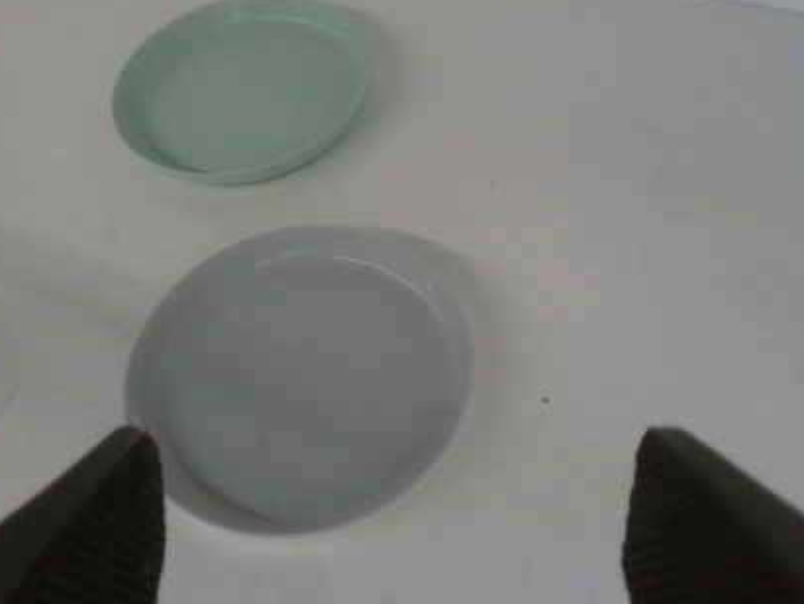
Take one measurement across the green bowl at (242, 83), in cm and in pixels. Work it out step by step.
Real span ~ 18.2 cm
Opposite edges: (118, 125), (369, 54)
Span in pixels = sqrt((369 - 118)**2 + (125 - 54)**2) = 261 px
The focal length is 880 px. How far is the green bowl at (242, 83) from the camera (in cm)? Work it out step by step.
Depth = focal length * real span / span in pixels = 880 * 18.2 / 261 = 61.4 cm
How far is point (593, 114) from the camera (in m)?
0.563
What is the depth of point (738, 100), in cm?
55.1
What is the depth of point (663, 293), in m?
0.475
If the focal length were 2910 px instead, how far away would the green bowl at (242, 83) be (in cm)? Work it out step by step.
Depth = focal length * real span / span in pixels = 2910 * 18.2 / 261 = 202.9 cm
